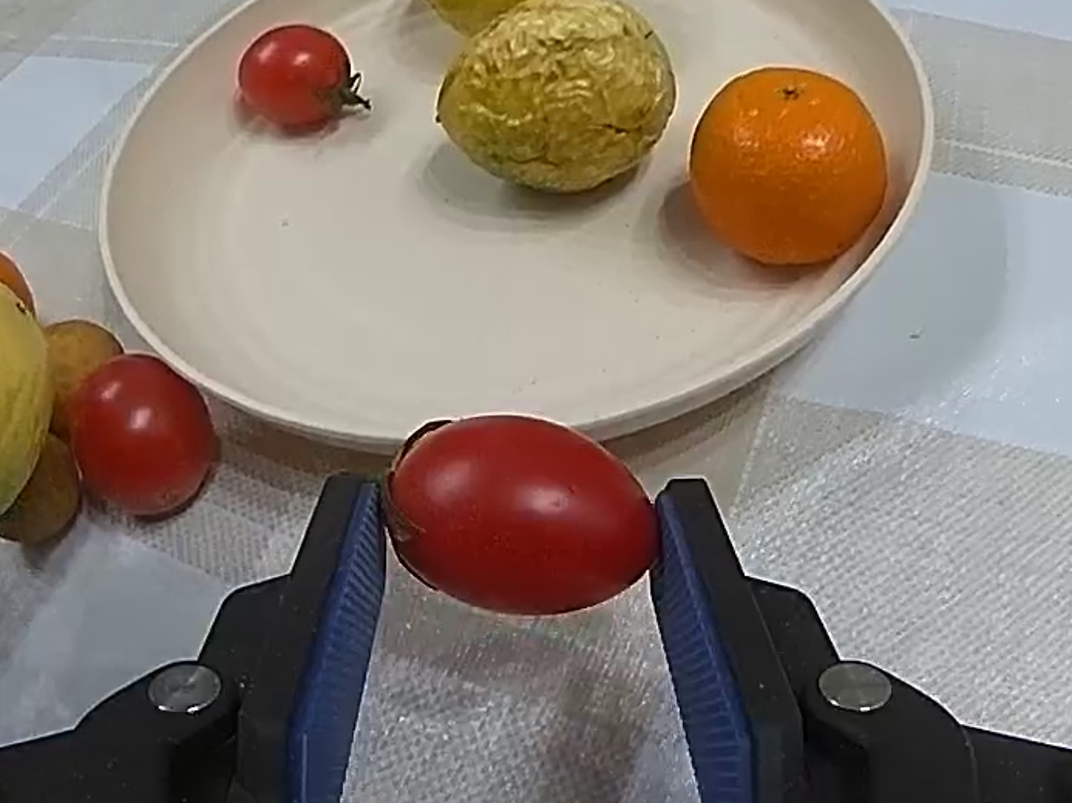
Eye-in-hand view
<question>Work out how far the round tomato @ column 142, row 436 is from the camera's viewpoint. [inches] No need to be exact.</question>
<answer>7 inches.</answer>
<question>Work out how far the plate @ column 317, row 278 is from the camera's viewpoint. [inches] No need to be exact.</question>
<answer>9 inches.</answer>
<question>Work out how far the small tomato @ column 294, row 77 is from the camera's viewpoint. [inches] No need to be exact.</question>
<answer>10 inches.</answer>
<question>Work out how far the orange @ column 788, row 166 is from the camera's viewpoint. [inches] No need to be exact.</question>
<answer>7 inches.</answer>
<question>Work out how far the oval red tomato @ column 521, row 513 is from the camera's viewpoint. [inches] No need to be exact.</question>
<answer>4 inches.</answer>
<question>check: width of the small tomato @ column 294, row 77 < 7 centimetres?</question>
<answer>Yep.</answer>
